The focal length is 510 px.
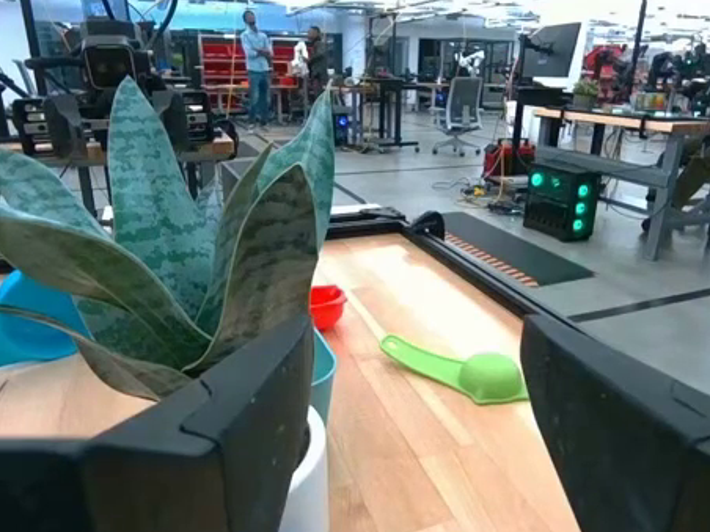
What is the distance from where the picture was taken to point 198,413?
0.064 m

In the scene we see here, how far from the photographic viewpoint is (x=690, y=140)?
9.669 feet

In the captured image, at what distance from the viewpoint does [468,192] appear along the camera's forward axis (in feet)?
13.861

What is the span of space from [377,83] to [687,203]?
9.984 feet

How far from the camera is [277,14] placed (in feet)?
15.678

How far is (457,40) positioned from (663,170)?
2.717 metres

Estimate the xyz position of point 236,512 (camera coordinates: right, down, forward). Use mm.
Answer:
(-15, 30, 63)

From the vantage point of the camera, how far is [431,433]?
369 mm

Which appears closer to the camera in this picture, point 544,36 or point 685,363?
point 685,363

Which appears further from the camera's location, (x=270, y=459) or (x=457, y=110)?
(x=457, y=110)

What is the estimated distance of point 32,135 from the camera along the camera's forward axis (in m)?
0.509

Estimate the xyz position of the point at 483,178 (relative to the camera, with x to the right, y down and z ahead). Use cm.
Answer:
(115.3, -79.1, 447.4)

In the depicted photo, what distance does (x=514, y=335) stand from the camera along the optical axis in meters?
0.498

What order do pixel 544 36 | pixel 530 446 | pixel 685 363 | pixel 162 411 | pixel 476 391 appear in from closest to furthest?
pixel 162 411
pixel 530 446
pixel 476 391
pixel 685 363
pixel 544 36

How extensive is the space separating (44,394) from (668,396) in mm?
447

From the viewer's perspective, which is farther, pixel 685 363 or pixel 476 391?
pixel 685 363

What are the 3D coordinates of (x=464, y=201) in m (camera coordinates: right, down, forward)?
(0.897, -0.529, 4.093)

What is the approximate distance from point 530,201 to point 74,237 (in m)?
3.796

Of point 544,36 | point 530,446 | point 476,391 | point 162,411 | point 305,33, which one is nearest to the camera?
point 162,411

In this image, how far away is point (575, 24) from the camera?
335.3 centimetres

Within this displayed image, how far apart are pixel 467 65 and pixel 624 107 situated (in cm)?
199.5

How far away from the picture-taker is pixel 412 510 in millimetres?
303

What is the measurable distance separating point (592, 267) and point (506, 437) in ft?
9.329
